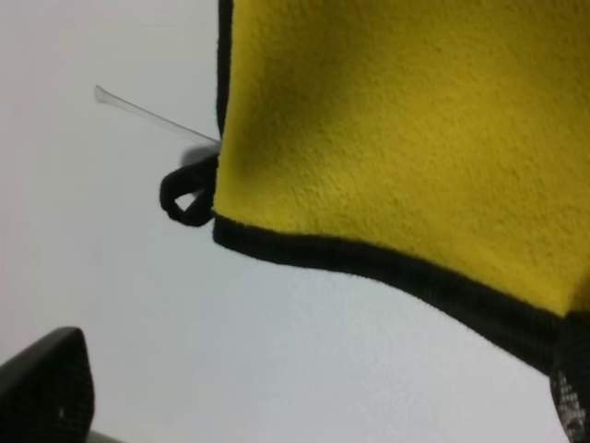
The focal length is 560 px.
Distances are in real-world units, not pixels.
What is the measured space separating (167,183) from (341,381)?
0.105 m

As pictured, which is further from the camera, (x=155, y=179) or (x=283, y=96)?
(x=155, y=179)

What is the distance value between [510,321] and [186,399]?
19.9 cm

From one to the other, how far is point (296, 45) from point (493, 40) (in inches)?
1.89

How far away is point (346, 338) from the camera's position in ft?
0.708

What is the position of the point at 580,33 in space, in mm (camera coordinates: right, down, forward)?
(61, -40, 122)

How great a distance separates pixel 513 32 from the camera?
12.9 centimetres

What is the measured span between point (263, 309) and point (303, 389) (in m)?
0.040

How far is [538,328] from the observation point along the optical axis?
140 mm

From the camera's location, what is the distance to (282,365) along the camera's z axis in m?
0.243

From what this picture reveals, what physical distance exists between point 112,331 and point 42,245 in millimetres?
60

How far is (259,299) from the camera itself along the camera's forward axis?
0.765 feet

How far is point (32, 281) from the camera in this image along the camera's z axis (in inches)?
12.97

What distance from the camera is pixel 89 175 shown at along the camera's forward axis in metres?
0.259

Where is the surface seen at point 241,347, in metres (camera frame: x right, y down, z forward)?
(-0.024, 0.058, 0.253)

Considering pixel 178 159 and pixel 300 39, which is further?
pixel 178 159

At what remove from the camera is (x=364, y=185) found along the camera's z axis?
0.155 meters

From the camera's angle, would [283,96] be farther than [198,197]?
No

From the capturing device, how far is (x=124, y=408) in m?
0.335

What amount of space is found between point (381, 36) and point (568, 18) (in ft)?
0.138

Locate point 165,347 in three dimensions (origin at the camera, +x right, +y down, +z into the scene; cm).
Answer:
(-6.5, 6.5, 28.6)
